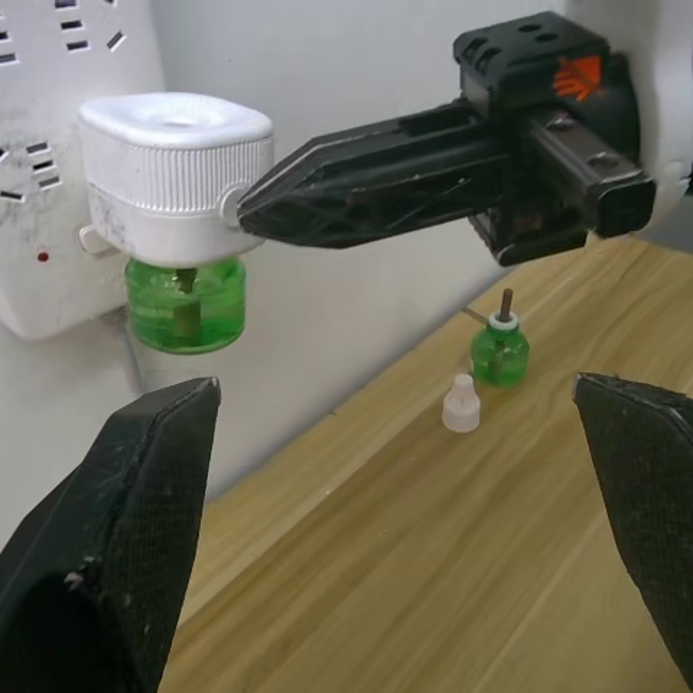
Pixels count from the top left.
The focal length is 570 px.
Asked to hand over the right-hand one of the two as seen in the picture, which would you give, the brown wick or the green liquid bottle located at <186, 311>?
the brown wick

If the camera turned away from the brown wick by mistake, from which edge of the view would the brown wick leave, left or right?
right

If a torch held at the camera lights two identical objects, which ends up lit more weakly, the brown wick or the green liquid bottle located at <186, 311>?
the brown wick

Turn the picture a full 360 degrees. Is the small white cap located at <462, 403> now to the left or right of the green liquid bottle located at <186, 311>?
right

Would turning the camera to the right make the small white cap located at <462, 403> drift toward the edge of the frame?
no

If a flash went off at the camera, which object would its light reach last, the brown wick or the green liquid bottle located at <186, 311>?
the brown wick

